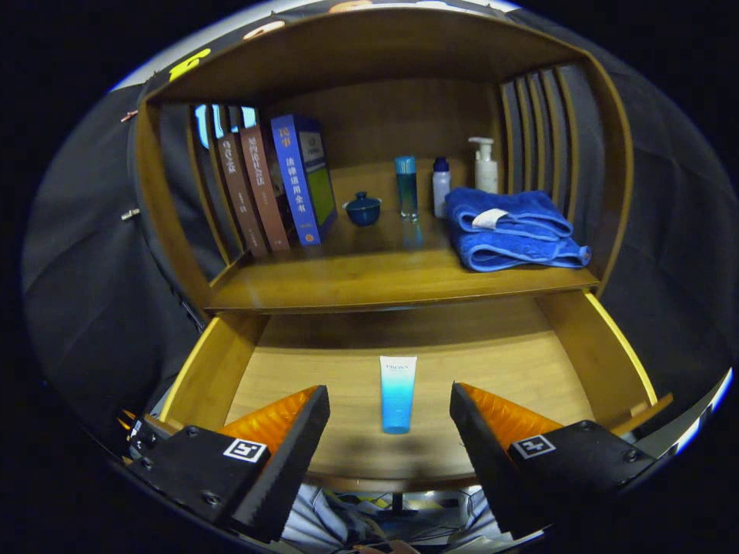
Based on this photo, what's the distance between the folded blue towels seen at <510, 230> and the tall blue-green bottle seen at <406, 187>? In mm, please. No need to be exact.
~243 millimetres
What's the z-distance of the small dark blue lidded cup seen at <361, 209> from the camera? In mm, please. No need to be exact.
~447 millimetres
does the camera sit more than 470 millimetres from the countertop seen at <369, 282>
no
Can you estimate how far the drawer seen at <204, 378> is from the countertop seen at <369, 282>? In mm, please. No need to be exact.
~256 millimetres
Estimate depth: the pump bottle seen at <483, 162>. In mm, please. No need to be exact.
~387 millimetres
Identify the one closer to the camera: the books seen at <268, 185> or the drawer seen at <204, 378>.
the drawer
